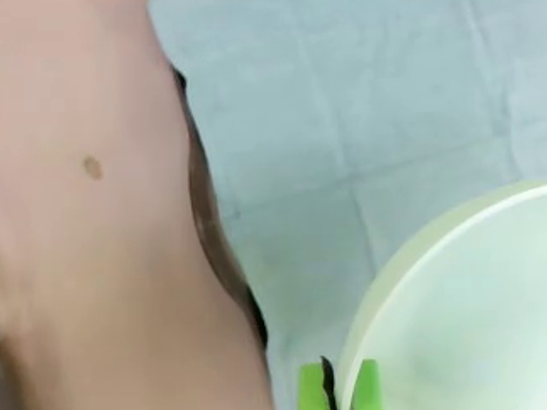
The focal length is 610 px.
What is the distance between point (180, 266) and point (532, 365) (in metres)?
0.273

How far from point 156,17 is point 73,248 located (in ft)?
0.515

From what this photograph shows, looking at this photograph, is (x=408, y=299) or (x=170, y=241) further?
(x=170, y=241)

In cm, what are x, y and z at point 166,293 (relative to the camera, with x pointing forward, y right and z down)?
(40.0, -7.1, 5.9)

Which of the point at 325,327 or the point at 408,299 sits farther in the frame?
the point at 325,327

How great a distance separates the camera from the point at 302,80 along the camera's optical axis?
0.371 m

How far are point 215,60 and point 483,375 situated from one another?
0.272 metres

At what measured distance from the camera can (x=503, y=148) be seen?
1.209ft

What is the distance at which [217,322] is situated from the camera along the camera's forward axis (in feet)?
1.330

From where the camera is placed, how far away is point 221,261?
1.303ft

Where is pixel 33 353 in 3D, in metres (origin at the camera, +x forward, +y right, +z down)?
(0.391, -0.164, 0.102)

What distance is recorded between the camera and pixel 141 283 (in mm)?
397

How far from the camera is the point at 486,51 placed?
1.201ft

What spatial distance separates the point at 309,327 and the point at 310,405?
261 mm

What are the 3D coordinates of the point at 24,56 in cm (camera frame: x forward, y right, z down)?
(37.2, -16.4, -9.5)

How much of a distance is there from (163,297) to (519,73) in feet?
0.899

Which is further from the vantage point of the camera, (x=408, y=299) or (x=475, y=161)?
(x=475, y=161)

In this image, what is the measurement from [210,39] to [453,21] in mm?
154

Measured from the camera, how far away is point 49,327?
0.391 metres

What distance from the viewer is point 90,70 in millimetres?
379

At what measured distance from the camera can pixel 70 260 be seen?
389 millimetres
